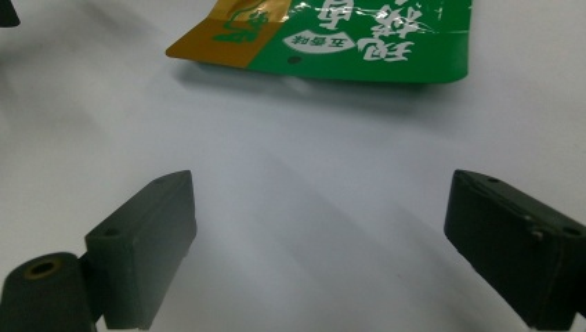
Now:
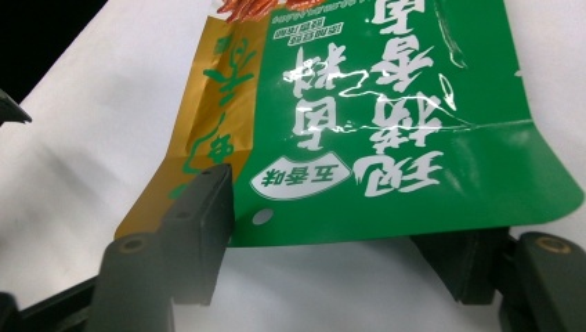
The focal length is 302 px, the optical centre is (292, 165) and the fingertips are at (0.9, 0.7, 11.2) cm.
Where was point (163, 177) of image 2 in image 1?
[206, 28]
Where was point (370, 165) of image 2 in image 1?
[368, 43]
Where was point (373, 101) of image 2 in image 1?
[379, 7]
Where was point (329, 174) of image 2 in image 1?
[341, 44]
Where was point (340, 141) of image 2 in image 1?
[351, 27]
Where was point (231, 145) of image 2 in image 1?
[266, 18]
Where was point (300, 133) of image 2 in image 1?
[323, 18]
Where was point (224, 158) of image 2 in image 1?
[260, 25]
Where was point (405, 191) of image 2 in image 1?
[387, 60]
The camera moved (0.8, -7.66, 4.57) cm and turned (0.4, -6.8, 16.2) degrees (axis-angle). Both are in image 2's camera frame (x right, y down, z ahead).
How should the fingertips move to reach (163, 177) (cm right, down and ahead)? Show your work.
In image 1: (206, 28)
Lens distortion: small
Corrected for the turn = (206, 28) rotated by (-0.4, 6.8, -16.2) degrees = (211, 58)
Disparity in y = 58 − 177 = -119 px
Pixels from centre = 58 − 165 = -107 px
Depth = (focal length × move down − pixels from centre × move ahead) / disparity = (302 × (-7.66) − (-107) × 4.57) / (-119) = (-2313.32 − (-488.99)) / (-119) = -1824.33 / (-119) = 15.3 cm
Right of the camera = (x − centre x) × depth / focal length = (163 − 292) × 15.3 / 302 = -6.5 cm
Down from the camera = (y − centre y) × depth / focal length = (177 − 165) × 15.3 / 302 = 0.6 cm
From the fingertips = (right, down, depth) − fingertips = (-6.5, 0.6, 15.3) − (0.9, 0.7, 11.2) = (-7.4, -0.1, 4.1) cm
Between the fingers? no
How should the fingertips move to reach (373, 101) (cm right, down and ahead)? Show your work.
In image 1: (379, 7)
Lens distortion: small
Corrected for the turn = (379, 7) rotated by (-0.4, 6.8, -16.2) degrees = (369, -19)
Disparity in y = -19 − 101 = -120 px
Pixels from centre = -19 − 165 = -184 px
Depth = (focal length × move down − pixels from centre × move ahead) / disparity = (302 × (-7.66) − (-184) × 4.57) / (-120) = (-2313.32 − (-840.88)) / (-120) = -1472.44 / (-120) = 12.3 cm
Right of the camera = (x − centre x) × depth / focal length = (373 − 292) × 12.3 / 302 = 3.3 cm
Down from the camera = (y − centre y) × depth / focal length = (101 − 165) × 12.3 / 302 = -2.6 cm
From the fingertips = (right, down, depth) − fingertips = (3.3, -2.6, 12.3) − (0.9, 0.7, 11.2) = (2.4, -3.3, 1.1) cm
Between the fingers? no
